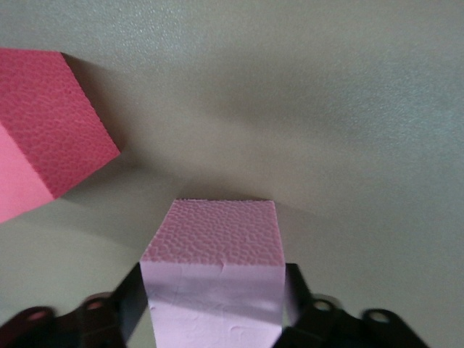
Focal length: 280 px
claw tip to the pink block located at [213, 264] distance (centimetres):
6
